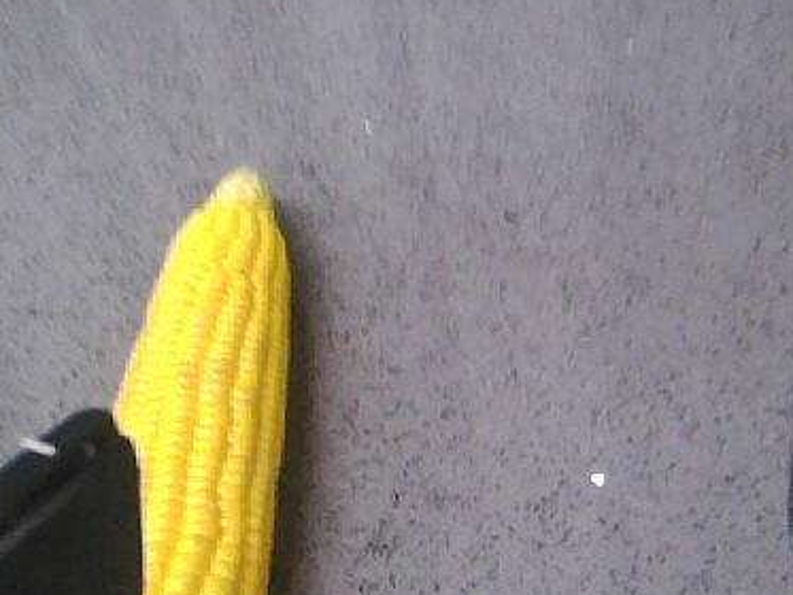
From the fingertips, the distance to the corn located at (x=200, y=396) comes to 192 mm.
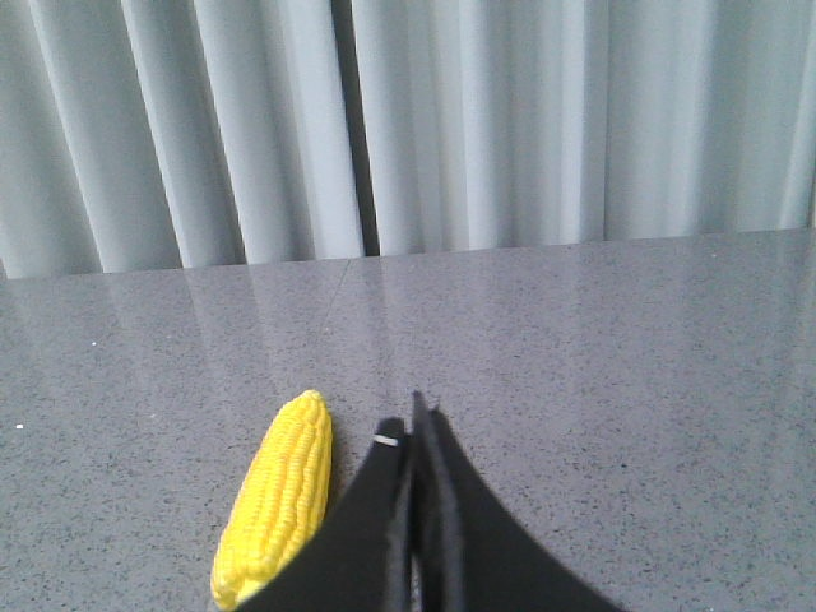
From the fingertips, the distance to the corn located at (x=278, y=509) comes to 234 mm.
